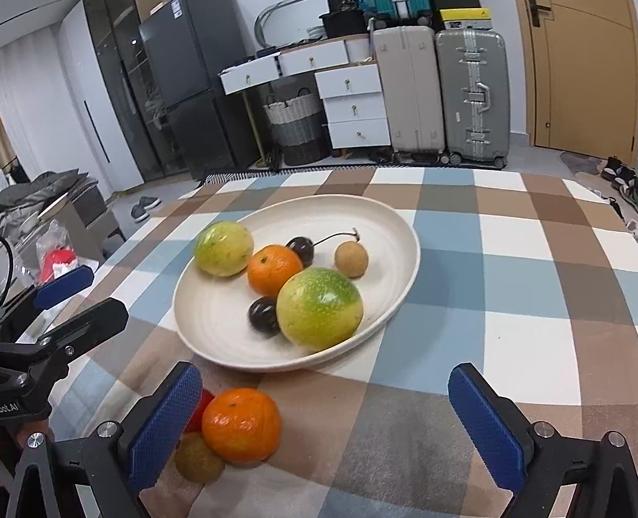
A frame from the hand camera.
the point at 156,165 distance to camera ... 100.0in.
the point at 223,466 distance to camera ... 5.0in.
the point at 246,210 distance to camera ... 15.3in.
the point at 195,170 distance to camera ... 88.8in.
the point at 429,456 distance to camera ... 4.6in.
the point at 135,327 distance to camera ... 9.8in.
